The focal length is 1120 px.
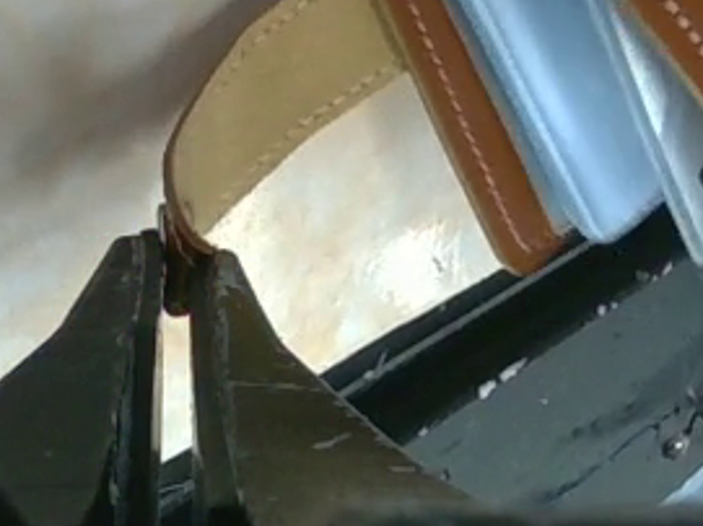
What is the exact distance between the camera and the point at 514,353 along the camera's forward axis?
28.3 centimetres

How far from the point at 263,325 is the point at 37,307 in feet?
0.185

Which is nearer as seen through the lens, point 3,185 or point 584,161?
point 3,185

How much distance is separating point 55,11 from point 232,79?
0.095 ft

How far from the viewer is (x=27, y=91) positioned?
0.447 ft

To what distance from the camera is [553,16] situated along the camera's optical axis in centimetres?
15.4

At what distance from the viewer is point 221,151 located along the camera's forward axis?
0.509ft

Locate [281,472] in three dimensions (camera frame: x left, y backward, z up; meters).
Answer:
(0.005, -0.077, -0.014)

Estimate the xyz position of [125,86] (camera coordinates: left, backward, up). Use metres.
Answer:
(0.031, -0.148, 0.024)

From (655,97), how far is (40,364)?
9.7 centimetres

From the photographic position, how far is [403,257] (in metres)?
0.223

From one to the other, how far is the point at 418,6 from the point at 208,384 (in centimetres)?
7.4

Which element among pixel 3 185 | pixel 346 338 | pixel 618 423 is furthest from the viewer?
pixel 618 423

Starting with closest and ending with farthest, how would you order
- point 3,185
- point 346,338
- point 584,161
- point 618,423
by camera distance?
point 3,185, point 584,161, point 346,338, point 618,423

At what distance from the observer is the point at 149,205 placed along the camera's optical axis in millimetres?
163

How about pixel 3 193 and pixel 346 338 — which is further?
pixel 346 338

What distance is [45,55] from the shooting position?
13.5 cm

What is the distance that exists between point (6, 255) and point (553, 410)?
195mm

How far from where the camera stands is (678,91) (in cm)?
16.0

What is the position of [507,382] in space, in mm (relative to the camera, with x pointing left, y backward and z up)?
(-36, -283, -28)

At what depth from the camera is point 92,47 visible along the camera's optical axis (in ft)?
0.462

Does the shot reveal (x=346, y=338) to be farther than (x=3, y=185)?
Yes
